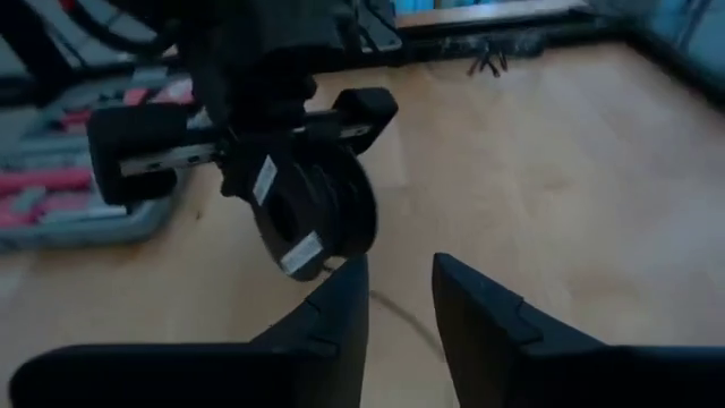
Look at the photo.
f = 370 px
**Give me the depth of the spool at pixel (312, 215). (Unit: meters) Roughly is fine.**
The camera is 0.17 metres from the spool at pixel (312, 215).

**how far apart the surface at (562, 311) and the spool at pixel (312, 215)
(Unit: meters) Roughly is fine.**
The distance is about 0.16 metres.

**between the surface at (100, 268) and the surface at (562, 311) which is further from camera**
It would be the surface at (100, 268).

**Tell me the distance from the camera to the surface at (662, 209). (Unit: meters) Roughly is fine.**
Looks like 0.27 metres.

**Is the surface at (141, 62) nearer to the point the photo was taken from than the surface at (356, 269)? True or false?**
False

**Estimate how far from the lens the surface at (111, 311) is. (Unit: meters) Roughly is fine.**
0.25 metres or so.

